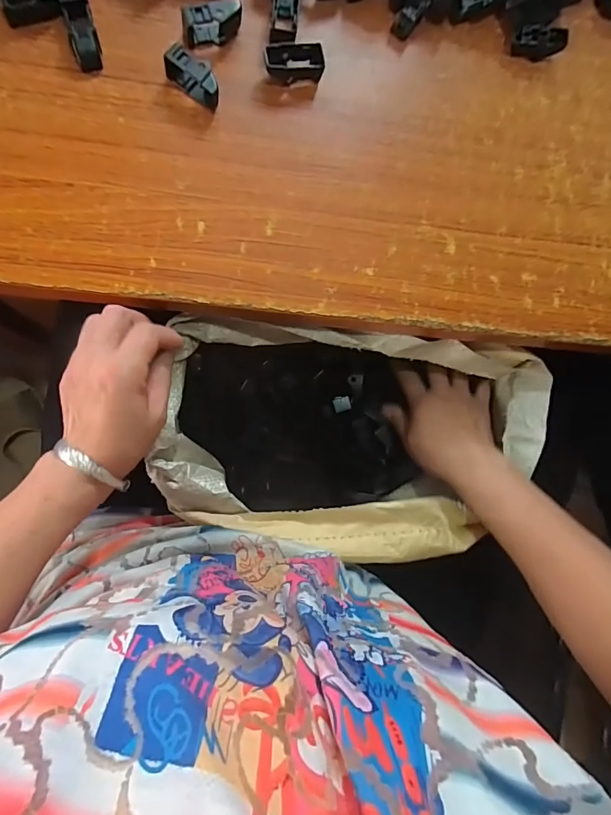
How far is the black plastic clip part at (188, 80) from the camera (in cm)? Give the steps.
Endpoints: (163, 55), (218, 100)
Actual size ≈ 5.8 cm
Size in pixels = sqrt((218 - 163)^2 + (100 - 55)^2) = 71 px
Focal length ≈ 440 px
Distance = focal length * actual size / size in pixels = 440 * 5.8 / 71 = 35.9 cm
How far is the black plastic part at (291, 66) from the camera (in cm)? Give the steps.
Endpoints: (264, 63), (324, 63)
Actual size ≈ 5.0 cm
Size in pixels = 324 - 264 = 60 px
Distance = focal length * actual size / size in pixels = 440 * 5.0 / 60 = 36.7 cm
